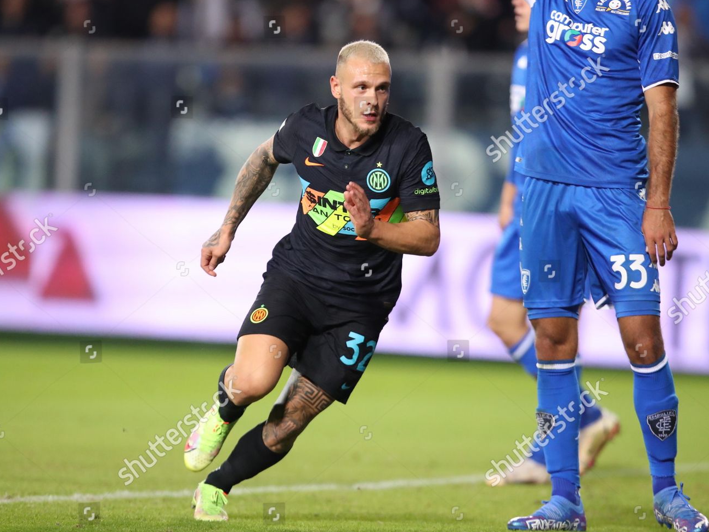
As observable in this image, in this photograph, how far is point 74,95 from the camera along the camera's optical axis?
26973 millimetres

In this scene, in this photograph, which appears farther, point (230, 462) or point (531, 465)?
point (531, 465)

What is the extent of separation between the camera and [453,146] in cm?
2576

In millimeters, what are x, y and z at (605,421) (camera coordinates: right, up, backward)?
(1673, -1036, -14701)

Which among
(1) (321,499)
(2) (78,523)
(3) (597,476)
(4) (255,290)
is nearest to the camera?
(2) (78,523)

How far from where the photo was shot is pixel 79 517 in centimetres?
1046

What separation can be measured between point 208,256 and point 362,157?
0.99 meters

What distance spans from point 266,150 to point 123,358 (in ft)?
39.2

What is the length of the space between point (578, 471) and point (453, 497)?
2.18m

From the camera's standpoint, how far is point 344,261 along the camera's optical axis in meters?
11.3

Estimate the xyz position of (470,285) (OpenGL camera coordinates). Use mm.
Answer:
(1247, -210, -23791)

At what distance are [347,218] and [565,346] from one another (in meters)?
1.27

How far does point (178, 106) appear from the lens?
2669cm

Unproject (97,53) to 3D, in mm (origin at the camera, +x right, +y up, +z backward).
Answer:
(-3128, 2590, -26926)

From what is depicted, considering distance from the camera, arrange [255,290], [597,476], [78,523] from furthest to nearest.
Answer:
1. [255,290]
2. [597,476]
3. [78,523]

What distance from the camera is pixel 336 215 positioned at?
36.6 feet

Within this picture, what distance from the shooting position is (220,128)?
2671 cm

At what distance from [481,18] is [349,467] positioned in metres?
14.7

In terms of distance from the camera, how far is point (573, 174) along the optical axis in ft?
35.7

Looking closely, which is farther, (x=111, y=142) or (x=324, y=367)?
(x=111, y=142)

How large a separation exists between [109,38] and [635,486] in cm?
1683

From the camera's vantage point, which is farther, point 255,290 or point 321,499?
point 255,290

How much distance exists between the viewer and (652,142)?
1053 centimetres
